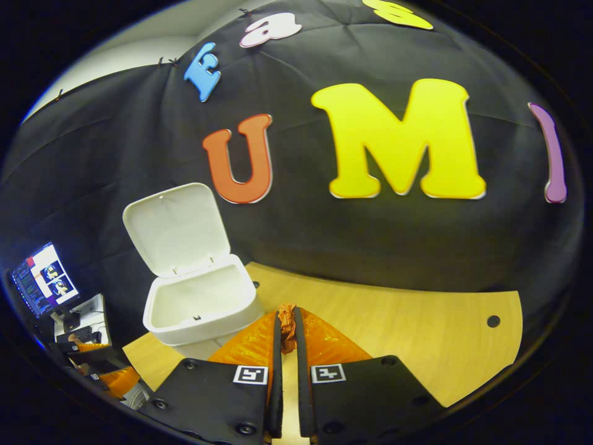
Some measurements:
<question>the point at [221, 121] further from lens than the point at [230, 87]</question>
<answer>Yes.</answer>
<question>Where along the depth axis is the point at [257, 326], counting from the camera? (Unit: cm) Use a full sentence.</question>
<answer>The camera depth at the point at [257, 326] is 11 centimetres.</answer>
<question>What's the z-distance of the point at [359, 193] from the camera? (Unit: cm) Use a full sentence.</question>
<answer>The z-distance from the camera to the point at [359, 193] is 44 centimetres.</answer>
<question>Depth of the point at [425, 292] from the viewer? (Unit: cm) Use a full sentence.</question>
<answer>Measured from the camera, the point at [425, 292] is 50 centimetres away.</answer>
<question>Estimate depth: the point at [416, 201]. (Unit: cm) Use a full sentence.</question>
<answer>The distance between the lens and the point at [416, 201] is 38 centimetres.</answer>
